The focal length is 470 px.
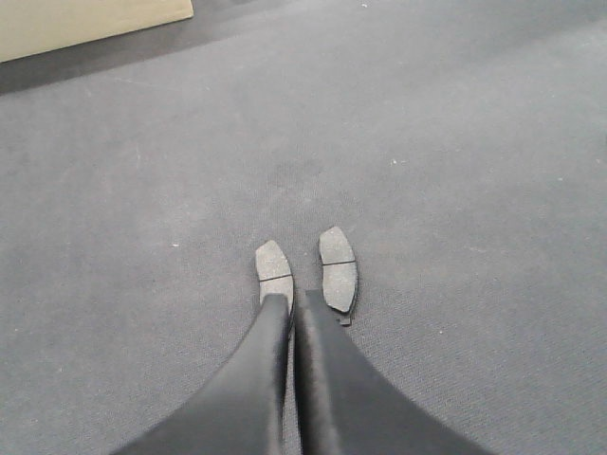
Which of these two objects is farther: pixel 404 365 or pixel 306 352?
pixel 404 365

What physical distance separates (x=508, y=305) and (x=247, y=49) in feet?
1.902

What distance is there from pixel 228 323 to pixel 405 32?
0.569m

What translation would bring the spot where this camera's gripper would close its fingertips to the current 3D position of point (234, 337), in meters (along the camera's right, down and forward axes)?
(-0.054, 0.091, 0.316)

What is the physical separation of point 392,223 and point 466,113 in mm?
214

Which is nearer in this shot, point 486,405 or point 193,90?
point 486,405

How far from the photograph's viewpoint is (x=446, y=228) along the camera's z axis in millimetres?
492

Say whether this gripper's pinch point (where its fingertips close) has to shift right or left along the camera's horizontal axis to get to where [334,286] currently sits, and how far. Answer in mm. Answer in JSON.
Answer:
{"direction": "right", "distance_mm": 39}

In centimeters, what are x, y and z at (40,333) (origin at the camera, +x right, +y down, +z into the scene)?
(-24.7, 12.3, 46.4)

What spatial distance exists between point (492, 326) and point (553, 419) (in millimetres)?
82

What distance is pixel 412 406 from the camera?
2.76 inches

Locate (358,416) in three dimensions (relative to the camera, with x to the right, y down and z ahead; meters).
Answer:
(0.009, 0.030, 0.068)

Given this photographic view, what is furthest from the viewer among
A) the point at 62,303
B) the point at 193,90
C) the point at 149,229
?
the point at 193,90

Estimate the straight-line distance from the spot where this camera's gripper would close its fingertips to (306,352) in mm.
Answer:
25

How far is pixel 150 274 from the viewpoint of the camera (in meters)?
0.497

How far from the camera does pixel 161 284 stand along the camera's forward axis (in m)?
0.486

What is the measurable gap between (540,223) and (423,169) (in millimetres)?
136

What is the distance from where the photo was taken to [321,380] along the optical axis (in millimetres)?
79

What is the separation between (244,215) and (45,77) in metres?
0.512

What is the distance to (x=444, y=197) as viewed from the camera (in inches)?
20.52

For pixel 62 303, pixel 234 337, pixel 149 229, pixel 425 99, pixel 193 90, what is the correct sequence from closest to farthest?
pixel 234 337
pixel 62 303
pixel 149 229
pixel 425 99
pixel 193 90

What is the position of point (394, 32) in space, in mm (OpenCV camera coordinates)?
(166, -289, 777)

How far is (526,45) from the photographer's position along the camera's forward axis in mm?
706

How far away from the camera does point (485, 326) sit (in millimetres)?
416

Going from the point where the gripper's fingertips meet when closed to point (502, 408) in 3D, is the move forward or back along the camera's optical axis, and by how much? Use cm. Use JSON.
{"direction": "forward", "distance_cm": 25.0}

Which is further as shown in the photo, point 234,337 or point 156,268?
point 156,268

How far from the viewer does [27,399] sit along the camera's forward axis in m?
0.419
